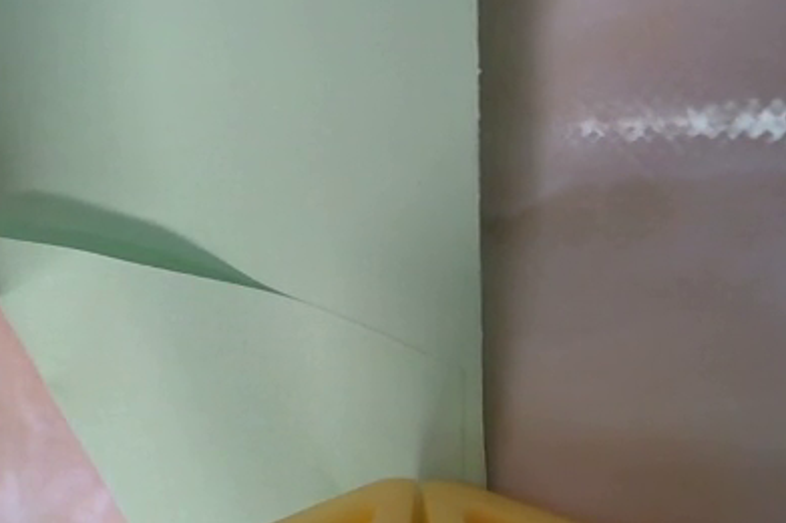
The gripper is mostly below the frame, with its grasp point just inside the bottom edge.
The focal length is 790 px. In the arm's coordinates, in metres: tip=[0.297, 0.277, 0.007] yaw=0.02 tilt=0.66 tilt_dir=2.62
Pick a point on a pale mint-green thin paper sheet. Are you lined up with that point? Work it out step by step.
Pale mint-green thin paper sheet: at (226, 99)
Spot straight below the gripper: (426, 516)
Offset right in the picture ≈ -0.027 m
Offset up in the picture ≈ 0.050 m
Picture right, in the arm's axes = (cos(yaw), sin(yaw)) = (cos(0.02), sin(0.02)) = (1.000, 0.020)
Picture up, in the arm's axes = (-sin(yaw), cos(yaw)) = (-0.020, 1.000)
Move = offset right * picture right + offset up * picture up = -0.027 * (1.000, 0.020) + 0.050 * (-0.020, 1.000) = (-0.028, 0.049) m
New position = tip + move = (0.297, 0.277) + (-0.028, 0.049) = (0.269, 0.326) m
Distance to move = sqrt((-0.028)^2 + 0.049^2) = 0.056 m
Lined up (within 0.02 m)? 0.056 >= 0.02, so no
